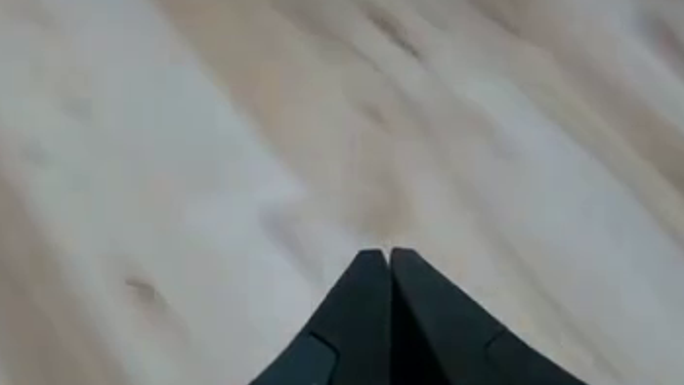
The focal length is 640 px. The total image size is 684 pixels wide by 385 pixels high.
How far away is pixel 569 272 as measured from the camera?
0.870 ft

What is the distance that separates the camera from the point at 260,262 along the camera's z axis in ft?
0.842

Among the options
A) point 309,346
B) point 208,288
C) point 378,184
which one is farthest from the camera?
point 378,184

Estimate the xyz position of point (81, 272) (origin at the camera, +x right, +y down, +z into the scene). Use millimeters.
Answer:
(-106, 32, 250)

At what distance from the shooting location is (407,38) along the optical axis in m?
0.305

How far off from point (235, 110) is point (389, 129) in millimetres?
71

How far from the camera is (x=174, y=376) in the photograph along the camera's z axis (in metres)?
0.237

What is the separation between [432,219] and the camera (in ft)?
0.885

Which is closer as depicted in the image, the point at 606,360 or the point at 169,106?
the point at 606,360

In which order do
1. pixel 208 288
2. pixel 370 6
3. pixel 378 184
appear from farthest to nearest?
pixel 370 6
pixel 378 184
pixel 208 288

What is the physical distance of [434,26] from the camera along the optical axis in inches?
12.17

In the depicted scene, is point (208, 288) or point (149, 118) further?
point (149, 118)

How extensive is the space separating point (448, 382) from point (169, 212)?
0.215 meters

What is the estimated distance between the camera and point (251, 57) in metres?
0.294

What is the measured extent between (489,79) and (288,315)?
0.480ft

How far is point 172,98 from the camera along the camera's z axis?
0.283m

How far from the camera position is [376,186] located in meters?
0.274

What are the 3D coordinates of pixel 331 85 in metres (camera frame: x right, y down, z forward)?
(-0.005, -0.050, 0.292)

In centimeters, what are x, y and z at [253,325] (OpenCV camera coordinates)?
(-3.5, 5.2, 24.7)

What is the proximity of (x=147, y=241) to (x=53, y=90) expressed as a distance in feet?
0.289

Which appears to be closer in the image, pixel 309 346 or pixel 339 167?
pixel 309 346

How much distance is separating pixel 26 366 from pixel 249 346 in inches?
3.34

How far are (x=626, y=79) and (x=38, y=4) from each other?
29.0cm
